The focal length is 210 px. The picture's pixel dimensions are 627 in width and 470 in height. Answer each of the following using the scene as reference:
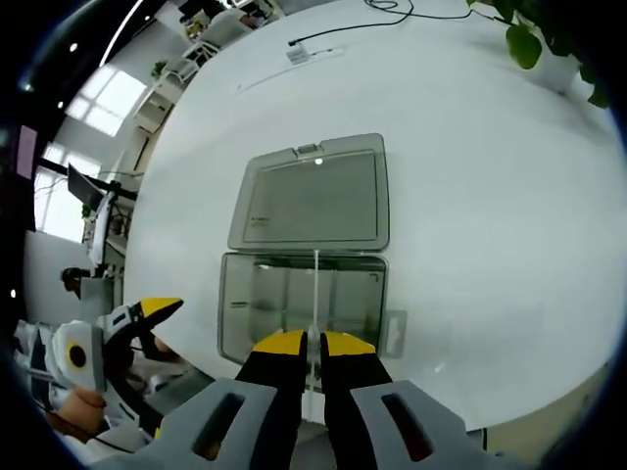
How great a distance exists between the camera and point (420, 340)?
0.507ft

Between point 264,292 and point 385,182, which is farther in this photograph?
point 264,292

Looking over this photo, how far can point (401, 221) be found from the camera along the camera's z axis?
0.185 meters

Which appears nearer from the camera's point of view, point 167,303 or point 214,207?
point 167,303

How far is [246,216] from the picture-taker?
22.7cm

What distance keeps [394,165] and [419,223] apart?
6.8 centimetres

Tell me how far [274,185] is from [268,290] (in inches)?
4.71

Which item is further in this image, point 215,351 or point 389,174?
point 215,351

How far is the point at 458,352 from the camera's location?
0.135m

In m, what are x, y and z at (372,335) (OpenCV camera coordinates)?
(0.054, 0.089, 0.172)

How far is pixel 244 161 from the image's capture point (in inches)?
11.62

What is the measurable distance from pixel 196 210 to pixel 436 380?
420mm

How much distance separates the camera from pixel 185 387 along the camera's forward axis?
0.221 m

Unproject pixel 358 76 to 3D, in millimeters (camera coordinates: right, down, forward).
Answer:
(68, -252, 244)

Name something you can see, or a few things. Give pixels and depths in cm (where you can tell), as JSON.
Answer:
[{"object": "clear plastic box", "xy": [299, 305]}, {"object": "thin clear divider", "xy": [315, 284]}, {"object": "white table", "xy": [469, 195], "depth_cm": 15.9}]

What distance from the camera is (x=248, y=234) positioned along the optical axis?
218 mm

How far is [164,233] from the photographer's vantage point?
0.370 metres

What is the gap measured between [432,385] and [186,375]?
362 millimetres
